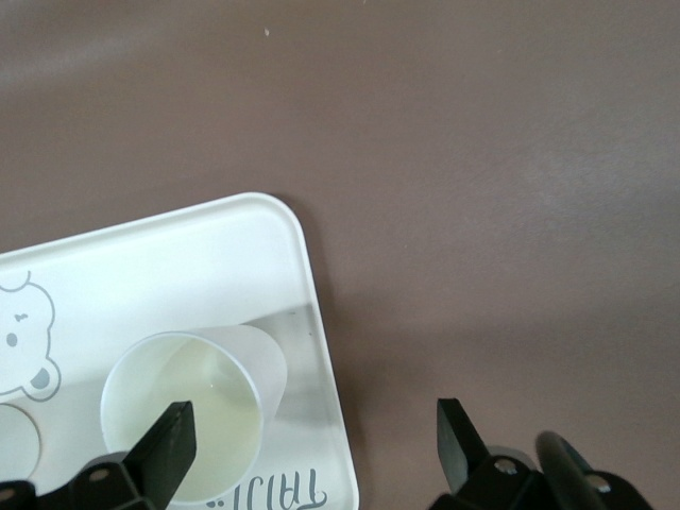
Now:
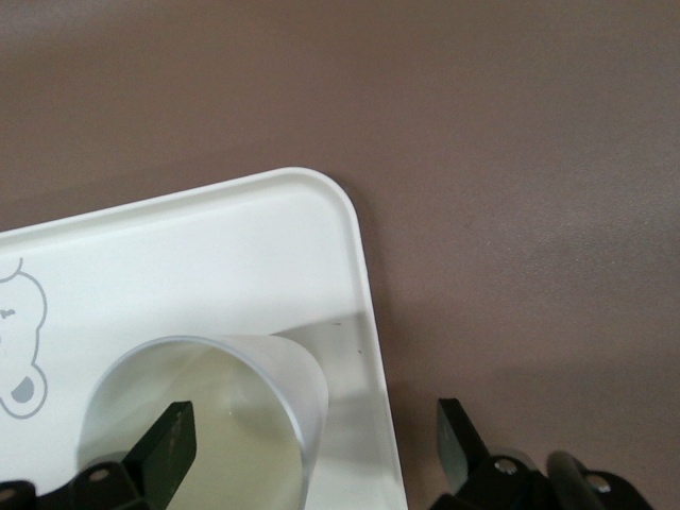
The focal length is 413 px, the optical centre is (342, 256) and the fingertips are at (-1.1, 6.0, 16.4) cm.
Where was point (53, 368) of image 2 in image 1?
[64, 359]
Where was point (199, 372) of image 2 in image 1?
[185, 355]
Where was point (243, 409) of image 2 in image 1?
[221, 381]
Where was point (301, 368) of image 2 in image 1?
[264, 350]
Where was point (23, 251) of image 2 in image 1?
[31, 265]
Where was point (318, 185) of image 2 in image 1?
[271, 206]
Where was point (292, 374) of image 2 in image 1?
[256, 356]
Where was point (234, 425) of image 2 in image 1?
[215, 395]
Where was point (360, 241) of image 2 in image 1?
[306, 249]
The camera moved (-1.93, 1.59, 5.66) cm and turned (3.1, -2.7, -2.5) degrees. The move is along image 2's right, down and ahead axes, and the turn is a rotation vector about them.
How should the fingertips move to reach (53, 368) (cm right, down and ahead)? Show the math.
Match in image 1: (64, 359)
Lens distortion: small
With the camera's turn undone = (64, 359) rotated by (-3.1, 2.7, 2.5) degrees = (83, 368)
Shift in x = 83 − 53 = 30 px
Pixels from centre = 83 − 342 = -259 px
Depth = (focal length × move right − pixels from centre × move ahead) ÷ shift = (413 × (-1.93) − (-259) × 5.66) ÷ 30 = (-797.09 − (-1465.94)) ÷ 30 = 668.85 ÷ 30 = 22.3 cm
Right of the camera ≈ -15.8 cm
Down from the camera ≈ 6.1 cm
Offset = (right, down, depth) − fingertips = (-15.8, 6.1, 22.3) − (-1.1, 6.0, 16.4) = (-14.7, 0.1, 5.9) cm
Between the fingers? no
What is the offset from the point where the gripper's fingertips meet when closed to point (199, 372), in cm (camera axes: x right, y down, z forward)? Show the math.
Match in image 1: (185, 355)
Lens distortion: small
With the camera's turn undone = (185, 355) rotated by (-3.1, 2.7, 2.5) degrees = (200, 371)
Shift in x = 200 − 199 = 1 px, too small to triangulate
Depth by eye ≈ 19.1 cm
Right of the camera = (x − centre x) × depth ÷ focal length = (199 − 342) × 19.1 ÷ 413 = -6.6 cm
Down from the camera = (y − centre y) × depth ÷ focal length = (372 − 256) × 19.1 ÷ 413 = 5.4 cm
Offset = (right, down, depth) − fingertips = (-6.6, 5.4, 19.1) − (-1.1, 6.0, 16.4) = (-5.5, -0.6, 2.7) cm
Between the fingers? no
